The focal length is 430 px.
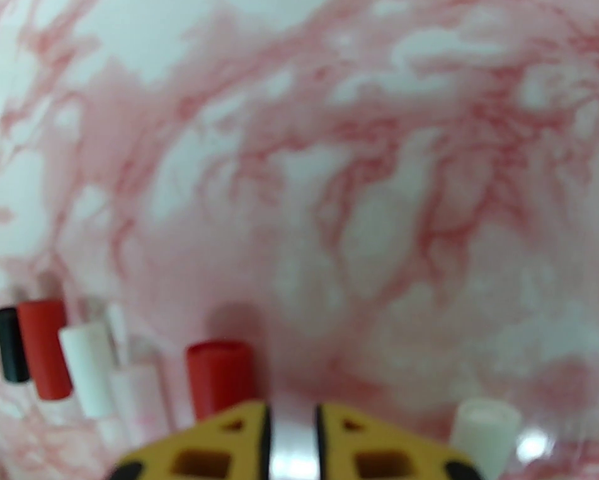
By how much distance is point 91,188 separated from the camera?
131 millimetres

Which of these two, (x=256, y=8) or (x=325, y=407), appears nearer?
(x=325, y=407)

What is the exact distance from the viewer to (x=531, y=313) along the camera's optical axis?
92 millimetres

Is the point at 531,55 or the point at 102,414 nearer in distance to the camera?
the point at 531,55

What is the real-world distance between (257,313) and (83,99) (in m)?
0.10

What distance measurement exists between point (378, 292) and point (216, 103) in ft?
0.23

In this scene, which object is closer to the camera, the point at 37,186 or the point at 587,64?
the point at 587,64

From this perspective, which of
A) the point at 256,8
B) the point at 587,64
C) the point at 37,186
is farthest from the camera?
the point at 37,186

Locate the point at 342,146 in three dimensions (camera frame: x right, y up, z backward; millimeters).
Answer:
(11, 24, -105)

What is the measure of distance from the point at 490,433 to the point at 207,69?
0.12 meters

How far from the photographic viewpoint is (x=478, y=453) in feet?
0.28

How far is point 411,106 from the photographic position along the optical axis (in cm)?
9.9

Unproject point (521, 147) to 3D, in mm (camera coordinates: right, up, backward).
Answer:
(55, 22, -91)

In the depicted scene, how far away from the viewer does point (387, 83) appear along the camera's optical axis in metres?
0.10

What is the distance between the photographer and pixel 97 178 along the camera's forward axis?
0.13 metres

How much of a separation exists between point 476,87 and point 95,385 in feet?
0.47

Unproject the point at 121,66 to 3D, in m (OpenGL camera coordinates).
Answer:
(-0.062, 0.059, -0.126)

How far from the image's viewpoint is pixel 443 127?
97mm

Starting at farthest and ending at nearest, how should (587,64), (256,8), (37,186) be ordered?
(37,186), (256,8), (587,64)

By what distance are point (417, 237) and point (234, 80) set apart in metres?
0.07

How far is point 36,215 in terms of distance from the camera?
141 mm

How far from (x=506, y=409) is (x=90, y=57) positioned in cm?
17.6

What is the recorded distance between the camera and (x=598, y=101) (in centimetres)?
8.3
